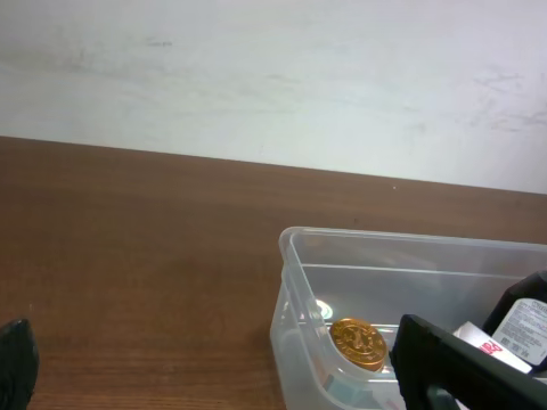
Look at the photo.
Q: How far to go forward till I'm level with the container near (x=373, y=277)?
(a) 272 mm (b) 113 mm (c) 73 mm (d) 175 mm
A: d
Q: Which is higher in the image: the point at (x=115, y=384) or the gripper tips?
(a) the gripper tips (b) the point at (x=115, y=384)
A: a
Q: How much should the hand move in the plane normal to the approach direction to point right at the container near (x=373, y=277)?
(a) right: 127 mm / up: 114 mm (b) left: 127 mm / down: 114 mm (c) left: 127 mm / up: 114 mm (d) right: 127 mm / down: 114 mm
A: d
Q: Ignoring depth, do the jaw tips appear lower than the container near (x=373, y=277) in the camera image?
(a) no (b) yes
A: b
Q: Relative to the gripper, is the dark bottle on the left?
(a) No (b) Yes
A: a
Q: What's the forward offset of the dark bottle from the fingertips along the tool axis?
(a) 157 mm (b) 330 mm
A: a
